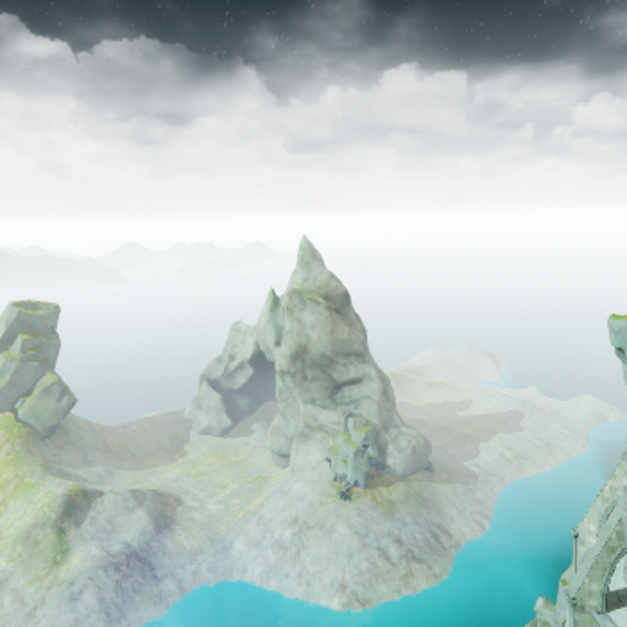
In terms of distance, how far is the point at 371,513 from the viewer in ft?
209

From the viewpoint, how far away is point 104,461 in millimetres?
78272

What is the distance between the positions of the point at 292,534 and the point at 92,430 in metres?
35.1

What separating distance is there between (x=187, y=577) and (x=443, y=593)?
25.4 m

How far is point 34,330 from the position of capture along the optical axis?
78.7m

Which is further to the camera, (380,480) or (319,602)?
(380,480)

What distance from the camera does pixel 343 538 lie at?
2403 inches

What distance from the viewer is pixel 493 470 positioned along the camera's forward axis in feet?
270

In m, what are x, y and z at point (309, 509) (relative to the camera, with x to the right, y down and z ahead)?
(-0.59, 20.59, 64.03)

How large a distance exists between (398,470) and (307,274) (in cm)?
2674

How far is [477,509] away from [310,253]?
37.9 meters

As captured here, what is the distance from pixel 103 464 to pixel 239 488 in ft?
60.6

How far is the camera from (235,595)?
6041 centimetres

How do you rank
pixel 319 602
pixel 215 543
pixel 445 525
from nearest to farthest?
pixel 319 602
pixel 215 543
pixel 445 525

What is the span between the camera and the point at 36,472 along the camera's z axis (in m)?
68.3

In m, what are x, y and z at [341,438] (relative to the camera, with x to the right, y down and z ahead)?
(3.17, 14.34, 70.00)

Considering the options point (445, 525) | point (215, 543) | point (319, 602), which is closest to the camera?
point (319, 602)

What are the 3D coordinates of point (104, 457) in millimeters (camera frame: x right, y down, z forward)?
(-28049, 18835, 78862)

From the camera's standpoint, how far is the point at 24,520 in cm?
6075

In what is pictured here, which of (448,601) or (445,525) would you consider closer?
(448,601)

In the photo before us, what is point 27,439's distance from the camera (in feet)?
237

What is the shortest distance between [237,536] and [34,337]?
38.6m

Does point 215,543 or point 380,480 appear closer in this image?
point 215,543
